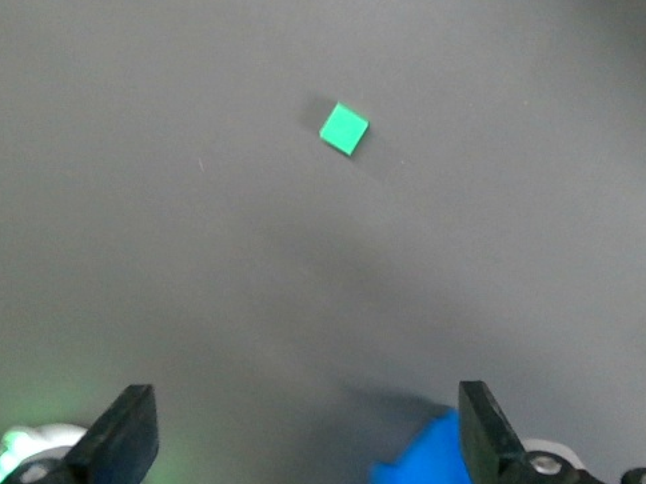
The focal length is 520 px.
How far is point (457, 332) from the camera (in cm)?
59.3
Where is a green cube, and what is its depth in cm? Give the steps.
Location: (345, 128)
Edge pixels: (327, 118), (360, 139)
Size in pixels = √((360 − 327)² + (139 − 118)²) = 39 px
Physical size ≈ 3.9 cm
Distance from the camera = focal length × physical size ÷ size in pixels = 520 × 3.9 ÷ 39 = 52.0 cm
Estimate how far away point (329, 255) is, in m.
0.575
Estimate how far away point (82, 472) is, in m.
0.115
